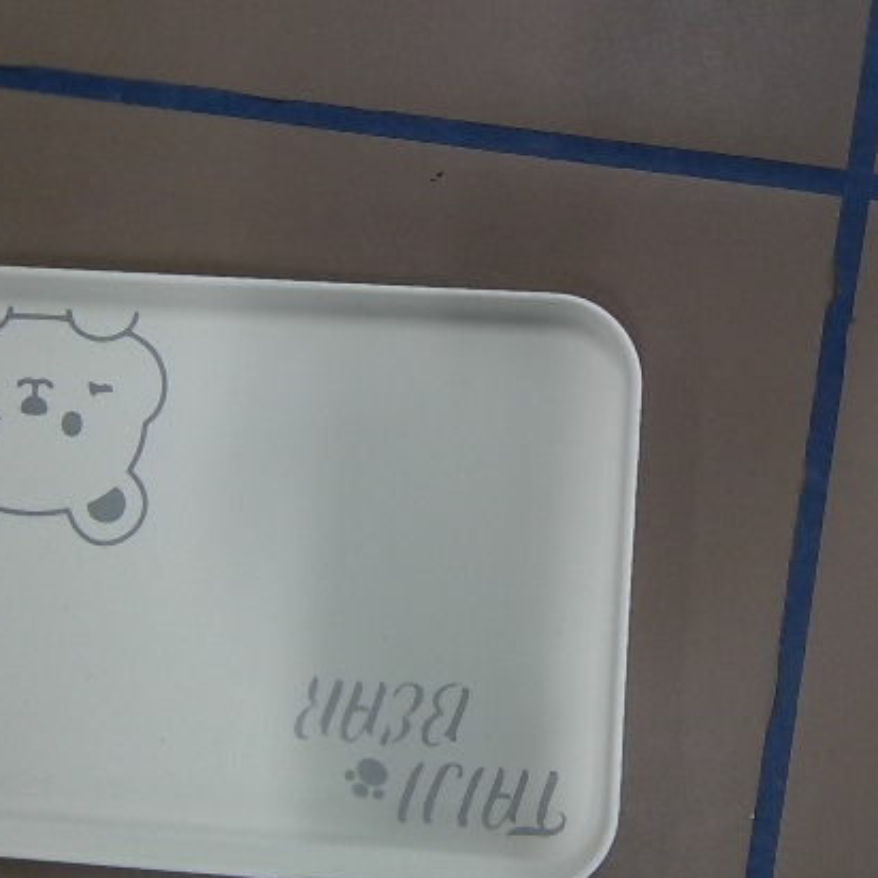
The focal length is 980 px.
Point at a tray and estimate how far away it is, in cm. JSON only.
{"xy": [269, 553], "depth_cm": 37.9}
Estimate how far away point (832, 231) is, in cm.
37.5
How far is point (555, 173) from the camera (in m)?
0.38
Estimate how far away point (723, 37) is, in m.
0.38
